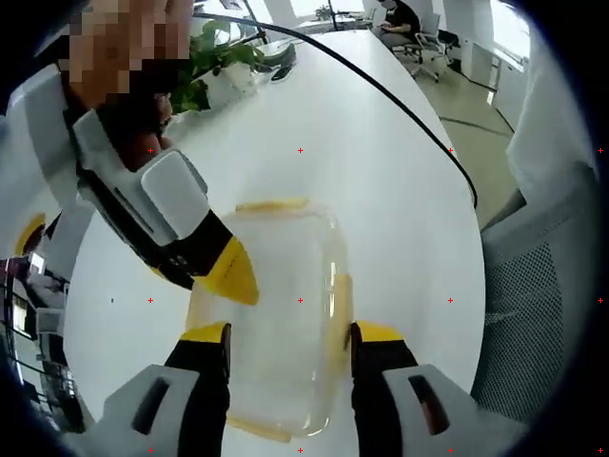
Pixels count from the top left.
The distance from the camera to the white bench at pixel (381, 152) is 251 mm.
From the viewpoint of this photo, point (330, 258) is 205 mm away.
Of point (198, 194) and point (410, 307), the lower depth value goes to point (198, 194).
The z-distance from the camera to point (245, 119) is 398 mm.
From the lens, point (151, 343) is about 208 mm away.
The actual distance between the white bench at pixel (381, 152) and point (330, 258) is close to 166 mm.
